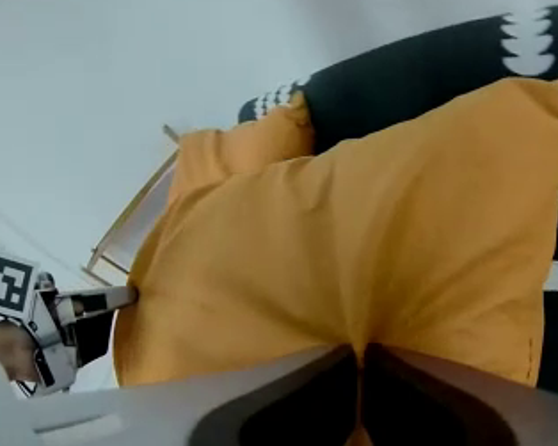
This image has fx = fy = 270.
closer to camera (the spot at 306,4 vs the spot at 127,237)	the spot at 306,4
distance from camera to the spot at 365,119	0.38 m
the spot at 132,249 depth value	1.40 m
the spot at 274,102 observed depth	0.58 m
